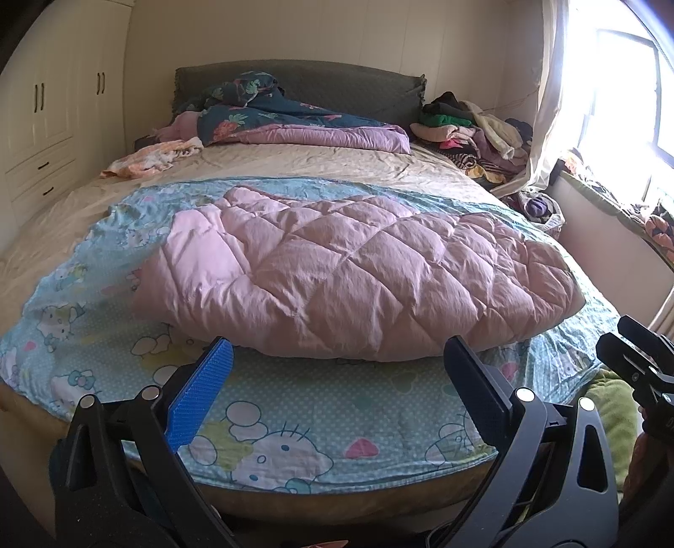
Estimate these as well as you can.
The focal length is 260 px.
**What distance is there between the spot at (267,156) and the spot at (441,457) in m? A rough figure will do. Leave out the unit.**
1.10

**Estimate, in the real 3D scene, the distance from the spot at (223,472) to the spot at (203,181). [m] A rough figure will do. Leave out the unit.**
0.75

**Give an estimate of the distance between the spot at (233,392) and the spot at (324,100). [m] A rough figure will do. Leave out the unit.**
2.13

